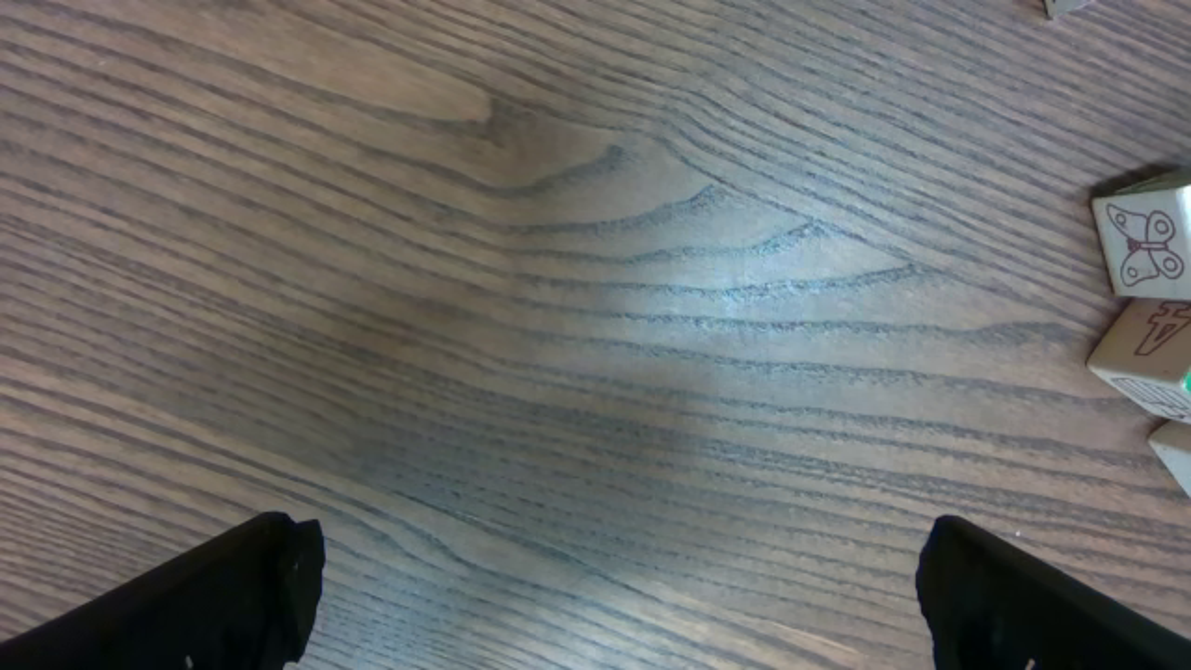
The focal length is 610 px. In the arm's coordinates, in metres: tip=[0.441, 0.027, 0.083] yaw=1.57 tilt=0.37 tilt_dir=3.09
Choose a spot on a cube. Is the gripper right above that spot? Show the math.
Cube: at (1143, 220)
Spot straight below the gripper: (587, 423)
Gap right in the picture ≈ 0.151 m
Gap up in the picture ≈ 0.061 m
Picture right, in the arm's axes = (cos(yaw), sin(yaw)) = (cos(1.57), sin(1.57)) = (0.001, 1.000)
Picture up, in the arm's axes = (-sin(yaw), cos(yaw)) = (-1.000, 0.001)
Move = gap right × picture right + gap up × picture up = 0.151 × (0.001, 1.000) + 0.061 × (-1.000, 0.001) = (-0.061, 0.151) m
Goal = tip + move = (0.441, 0.027) + (-0.061, 0.151) = (0.380, 0.178) m
Distance to move = √((-0.061)² + 0.151²) = 0.163 m
Lined up (within 0.02 m)? 0.163 ≥ 0.02, so no
